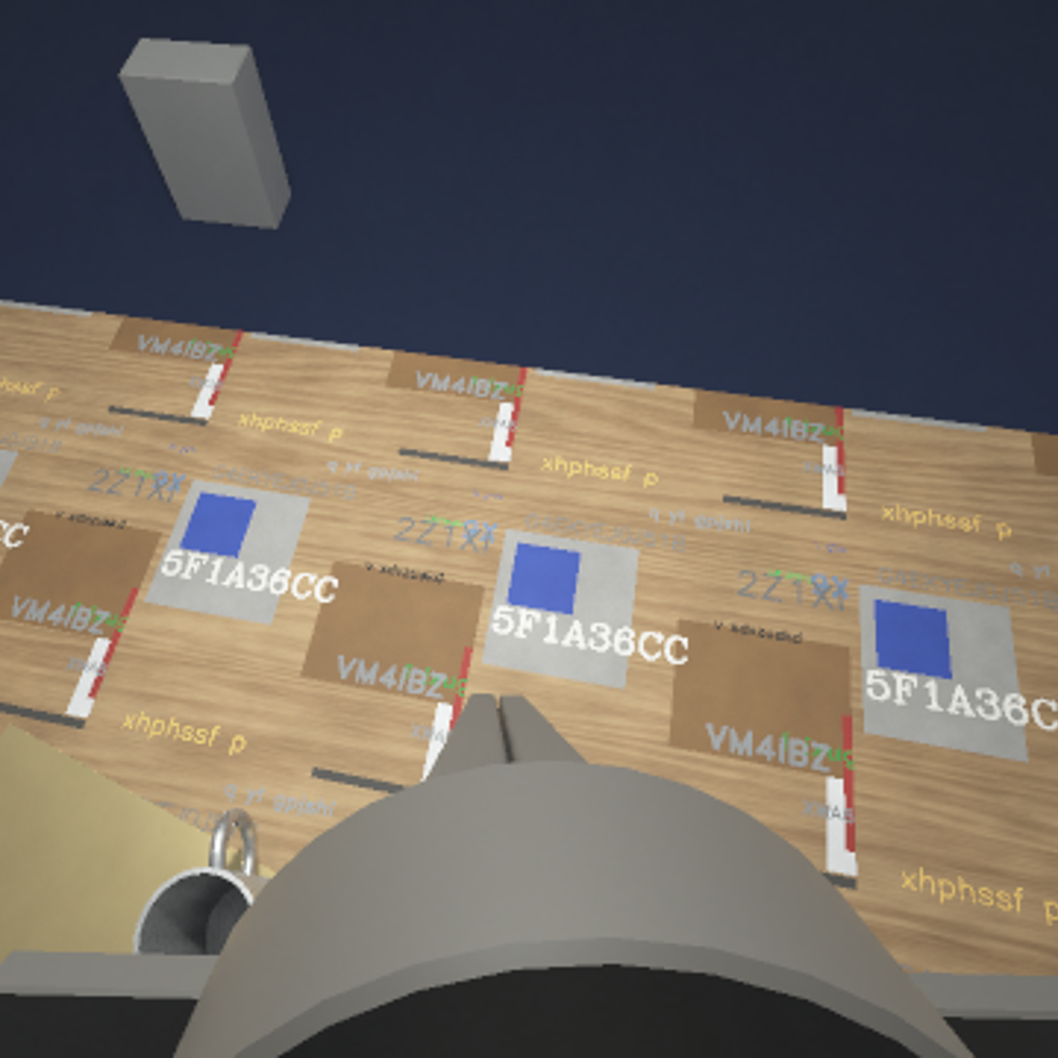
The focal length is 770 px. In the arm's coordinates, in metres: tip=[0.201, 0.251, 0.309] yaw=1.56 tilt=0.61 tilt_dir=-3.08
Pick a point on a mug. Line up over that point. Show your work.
Mug: at (204, 903)
Where the gripper would land if it went straight down: (493, 853)
Error right in the picture ≈ -0.184 m
Error up in the picture ≈ -0.034 m
Picture right, in the arm's axes = (cos(yaw), sin(yaw)) = (cos(1.56), sin(1.56)) = (0.011, 1.000)
Picture up, in the arm's axes = (-sin(yaw), cos(yaw)) = (-1.000, 0.011)
Move = error right × picture right + error up × picture up = -0.184 × (0.011, 1.000) + (-0.034) × (-1.000, 0.011) = (0.032, -0.184) m
Goal = tip + move = (0.201, 0.251) + (0.032, -0.184) = (0.233, 0.067) m
Distance to move = √(0.032² + (-0.184)²) = 0.187 m
Lined up to begin with (within 0.02 m)? 0.187 ≥ 0.02, so no
